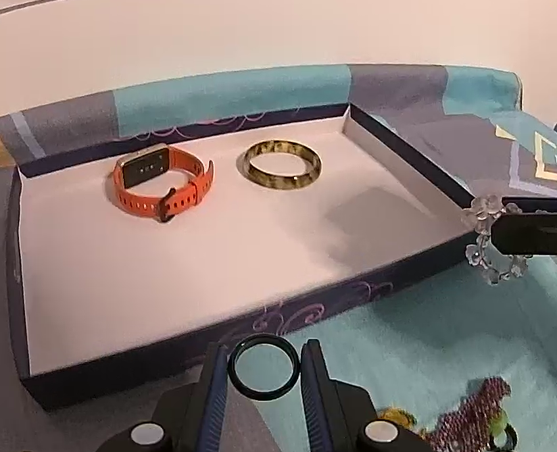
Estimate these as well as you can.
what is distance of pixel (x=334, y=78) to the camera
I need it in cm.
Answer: around 43.2 cm
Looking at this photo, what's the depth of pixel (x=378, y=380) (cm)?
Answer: around 19.4 cm
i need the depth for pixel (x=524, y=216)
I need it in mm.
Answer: around 161 mm
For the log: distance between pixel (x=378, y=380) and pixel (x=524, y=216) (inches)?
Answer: around 4.2 in
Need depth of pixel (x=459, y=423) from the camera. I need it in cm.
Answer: around 17.3 cm
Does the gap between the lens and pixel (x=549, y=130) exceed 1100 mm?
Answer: no
